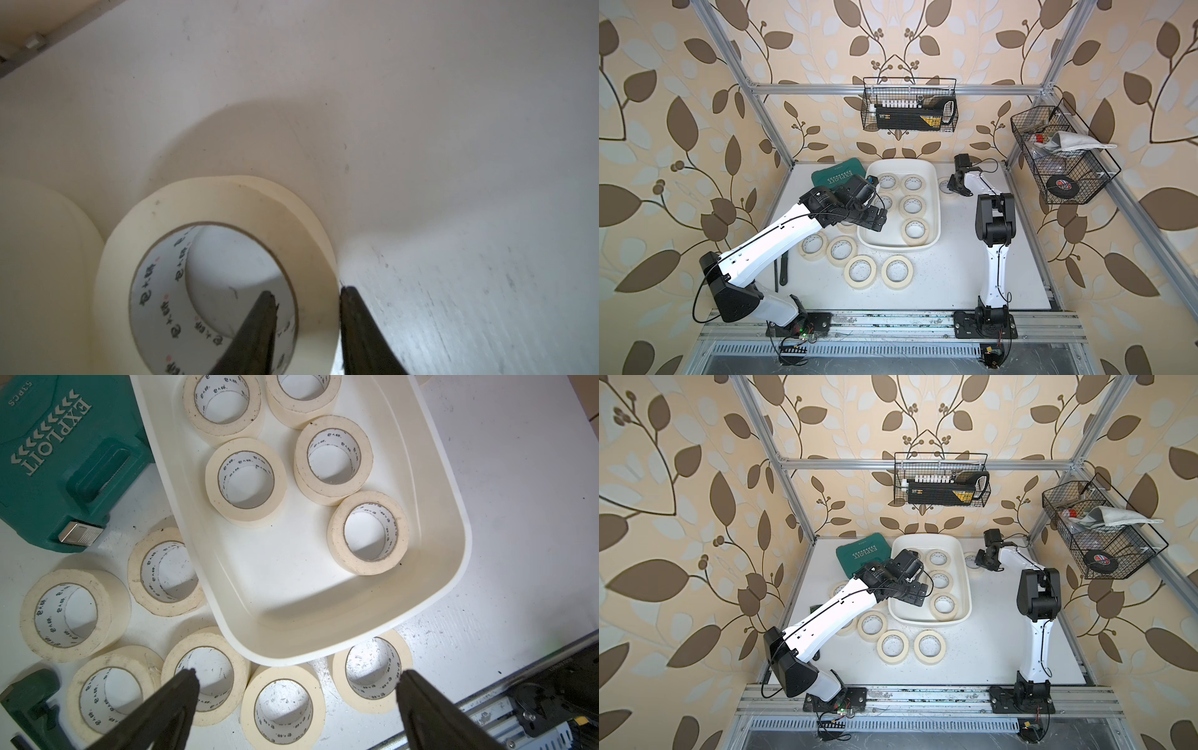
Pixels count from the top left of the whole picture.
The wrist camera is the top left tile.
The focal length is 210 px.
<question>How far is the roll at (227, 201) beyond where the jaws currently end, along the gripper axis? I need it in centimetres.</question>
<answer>~1.2 cm.</answer>
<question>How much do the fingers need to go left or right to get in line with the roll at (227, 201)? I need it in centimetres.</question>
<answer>Left 3.2 cm.</answer>
